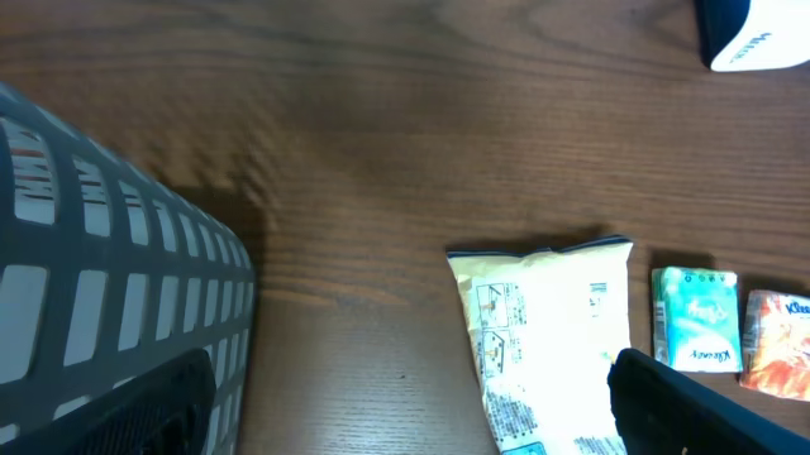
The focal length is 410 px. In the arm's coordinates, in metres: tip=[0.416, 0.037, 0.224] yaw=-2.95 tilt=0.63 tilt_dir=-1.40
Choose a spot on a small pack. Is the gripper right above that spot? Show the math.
Small pack: pixel (777, 314)
Going straight down, the gripper lands at: (401, 321)
Offset right in the picture ≈ 0.273 m
Offset up in the picture ≈ 0.008 m
Picture right, in the arm's axes = (cos(yaw), sin(yaw)) = (cos(-2.95), sin(-2.95)) = (-0.982, -0.190)
Picture up, in the arm's axes = (-sin(yaw), cos(yaw)) = (0.190, -0.982)
Move = offset right × picture right + offset up × picture up = 0.273 × (-0.982, -0.190) + 0.008 × (0.190, -0.982) = (-0.267, -0.060) m
Target = tip + move = (0.416, 0.037) + (-0.267, -0.060) = (0.149, -0.023) m
Length of the move = √((-0.267)² + (-0.060)²) = 0.274 m
Lined up (within 0.02 m)? 0.274 ≥ 0.02, so no
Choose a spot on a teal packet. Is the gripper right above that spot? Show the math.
Teal packet: pixel (696, 329)
Going straight down, the gripper lands at: (401, 321)
Offset right in the picture ≈ 0.211 m
Offset up in the picture ≈ -0.003 m
Picture right, in the arm's axes = (cos(yaw), sin(yaw)) = (cos(-2.95), sin(-2.95)) = (-0.982, -0.190)
Picture up, in the arm's axes = (-sin(yaw), cos(yaw)) = (0.190, -0.982)
Move = offset right × picture right + offset up × picture up = 0.211 × (-0.982, -0.190) + (-0.003) × (0.190, -0.982) = (-0.208, -0.037) m
Target = tip + move = (0.416, 0.037) + (-0.208, -0.037) = (0.208, 0.000) m
Length of the move = √((-0.208)² + (-0.037)²) = 0.211 m
Lined up (within 0.02 m)? 0.211 ≥ 0.02, so no
